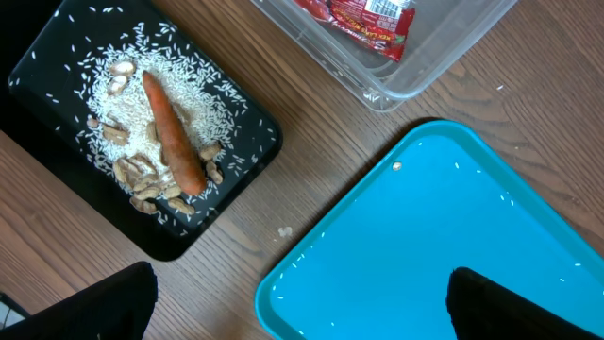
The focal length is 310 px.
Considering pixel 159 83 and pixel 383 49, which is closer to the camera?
pixel 383 49

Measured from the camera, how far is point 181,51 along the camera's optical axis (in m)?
0.302

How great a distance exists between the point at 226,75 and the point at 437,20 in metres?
0.210

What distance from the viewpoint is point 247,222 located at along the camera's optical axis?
33.7 centimetres

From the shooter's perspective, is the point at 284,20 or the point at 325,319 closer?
the point at 284,20

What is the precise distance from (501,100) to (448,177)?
0.091 m

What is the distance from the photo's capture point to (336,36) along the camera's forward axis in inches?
11.57

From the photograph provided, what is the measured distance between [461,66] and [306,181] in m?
0.193

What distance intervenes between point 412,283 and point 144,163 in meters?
0.316

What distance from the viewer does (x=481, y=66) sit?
11.75 inches

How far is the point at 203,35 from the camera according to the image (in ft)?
0.998

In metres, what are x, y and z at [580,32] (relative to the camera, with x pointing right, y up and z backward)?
(0.264, 0.132, -0.289)

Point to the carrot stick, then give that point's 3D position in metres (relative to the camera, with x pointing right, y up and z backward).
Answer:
(172, 132), at (-0.129, 0.038, -0.300)

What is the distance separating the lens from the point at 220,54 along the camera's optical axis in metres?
0.307

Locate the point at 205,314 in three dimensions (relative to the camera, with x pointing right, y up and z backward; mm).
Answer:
(-116, -169, -359)

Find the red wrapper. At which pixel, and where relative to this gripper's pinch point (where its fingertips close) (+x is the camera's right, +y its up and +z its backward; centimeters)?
[363,19], offset (5.5, 17.0, -17.8)

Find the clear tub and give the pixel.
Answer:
(425, 66)

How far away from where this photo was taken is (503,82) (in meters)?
0.300

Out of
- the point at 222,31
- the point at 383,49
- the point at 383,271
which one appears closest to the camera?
the point at 383,49

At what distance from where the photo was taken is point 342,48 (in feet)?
0.969

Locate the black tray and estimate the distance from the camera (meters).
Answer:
(245, 123), 0.314 meters
